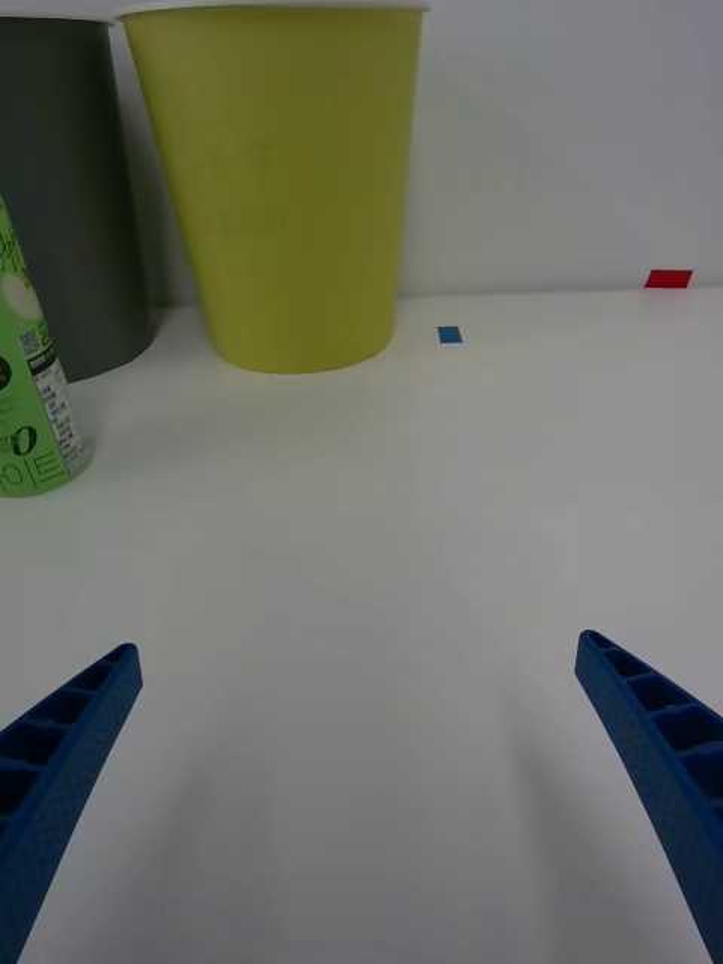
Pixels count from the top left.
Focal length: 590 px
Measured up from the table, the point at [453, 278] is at 1.5cm.
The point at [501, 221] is 6.8cm above the table.
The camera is 19.9cm above the table.
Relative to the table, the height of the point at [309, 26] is 21.6cm.
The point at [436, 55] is 20.2cm above the table.
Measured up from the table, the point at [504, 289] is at 0.0cm.
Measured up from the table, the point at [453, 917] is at 0.0cm.
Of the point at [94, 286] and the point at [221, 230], the point at [94, 286] is lower.
